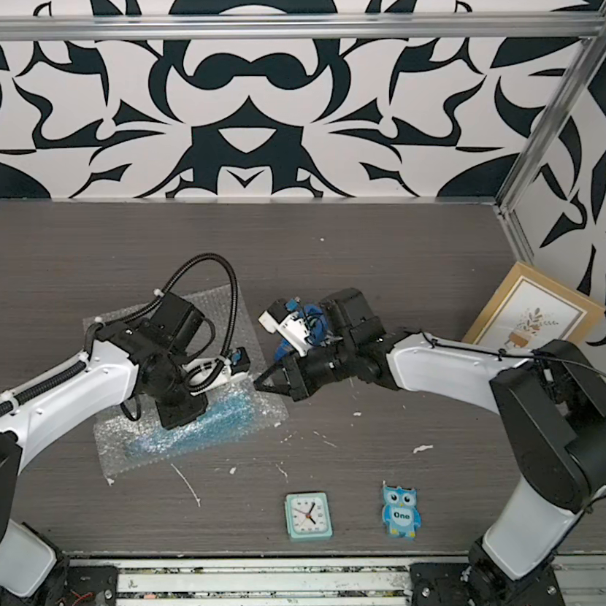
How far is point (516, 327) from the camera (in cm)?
93.1
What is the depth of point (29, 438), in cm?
46.7
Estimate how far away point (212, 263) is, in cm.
75.6
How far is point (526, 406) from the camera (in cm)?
49.1
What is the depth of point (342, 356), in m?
0.79
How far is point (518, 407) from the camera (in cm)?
49.1
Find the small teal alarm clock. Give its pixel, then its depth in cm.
(307, 511), 80.6 cm
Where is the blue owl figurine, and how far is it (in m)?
(401, 513), 0.811 m
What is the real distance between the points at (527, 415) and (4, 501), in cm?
45.0
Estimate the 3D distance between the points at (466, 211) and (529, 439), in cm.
84.1
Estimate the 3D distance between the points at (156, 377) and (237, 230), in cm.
62.8
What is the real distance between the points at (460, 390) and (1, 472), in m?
0.46
